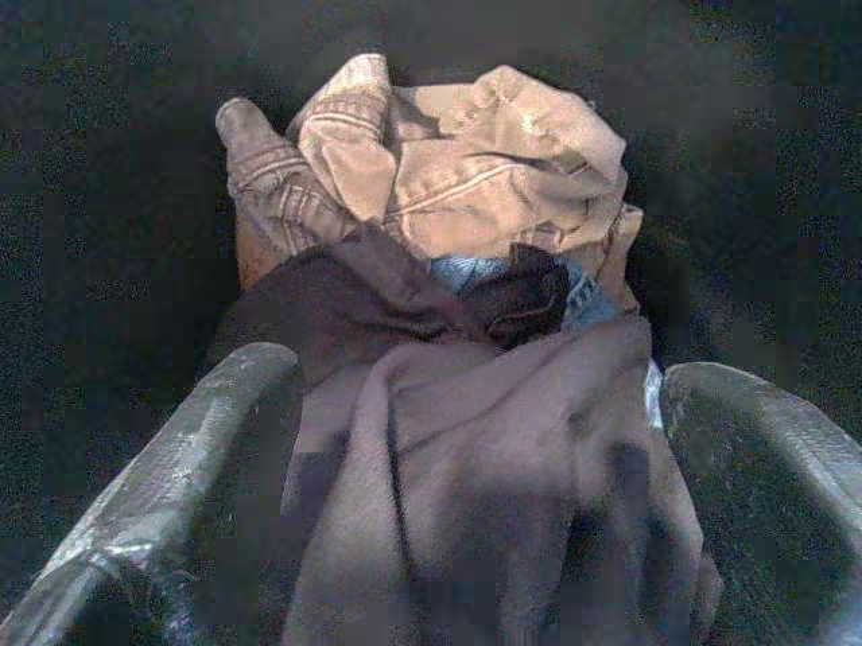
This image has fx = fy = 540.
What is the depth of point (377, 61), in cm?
21.7
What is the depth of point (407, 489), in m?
0.14
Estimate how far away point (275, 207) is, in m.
0.21
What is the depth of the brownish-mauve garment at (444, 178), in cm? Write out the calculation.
True size ≈ 16.0 cm
Opposite edges: (227, 164), (624, 190)
Size in pixels = √((624 − 227)² + (190 − 164)²) = 398 px
Depth = focal length × true size ÷ size in pixels = 540 × 16.0 ÷ 398 = 21.7 cm
